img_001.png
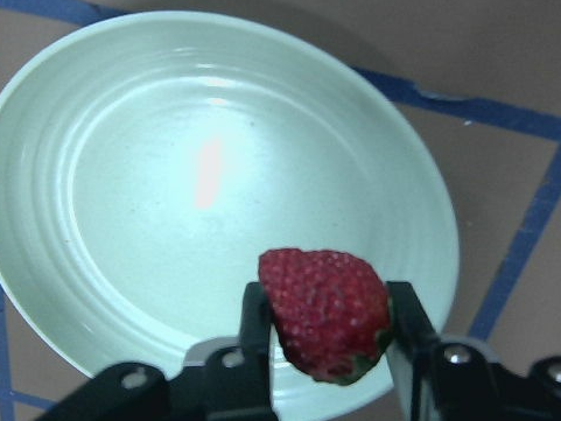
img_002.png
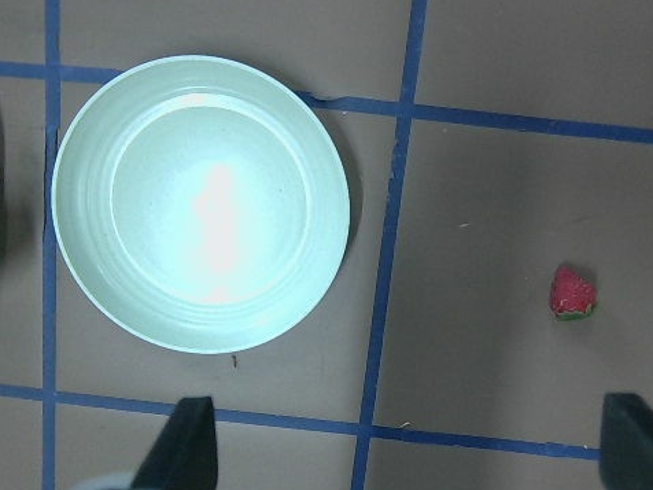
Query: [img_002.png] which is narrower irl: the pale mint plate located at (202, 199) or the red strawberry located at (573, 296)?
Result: The red strawberry
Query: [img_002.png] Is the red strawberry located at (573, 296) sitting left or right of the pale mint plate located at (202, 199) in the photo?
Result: Right
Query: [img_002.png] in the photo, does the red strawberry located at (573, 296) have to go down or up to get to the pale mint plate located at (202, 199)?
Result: Up
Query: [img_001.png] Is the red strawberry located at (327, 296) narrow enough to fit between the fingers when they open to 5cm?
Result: Yes
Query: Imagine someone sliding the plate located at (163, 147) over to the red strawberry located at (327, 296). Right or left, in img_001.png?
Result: Right
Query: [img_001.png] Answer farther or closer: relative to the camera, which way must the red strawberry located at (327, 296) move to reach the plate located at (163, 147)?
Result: Farther
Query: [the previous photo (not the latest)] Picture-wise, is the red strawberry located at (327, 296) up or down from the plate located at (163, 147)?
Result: Down
